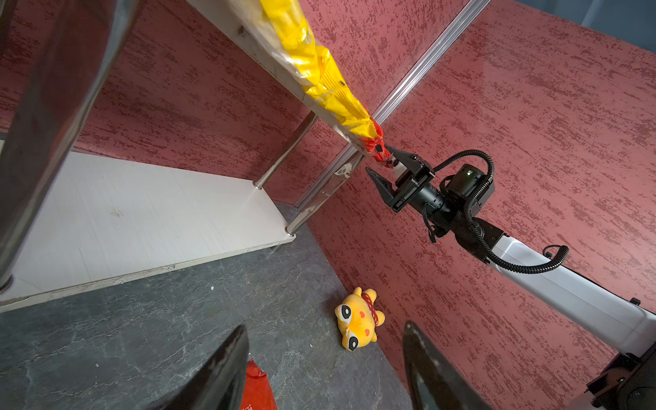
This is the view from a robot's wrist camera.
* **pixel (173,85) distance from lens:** 17.3in
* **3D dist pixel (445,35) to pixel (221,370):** 38.4in
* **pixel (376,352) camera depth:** 25.2in
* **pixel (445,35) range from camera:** 29.5in
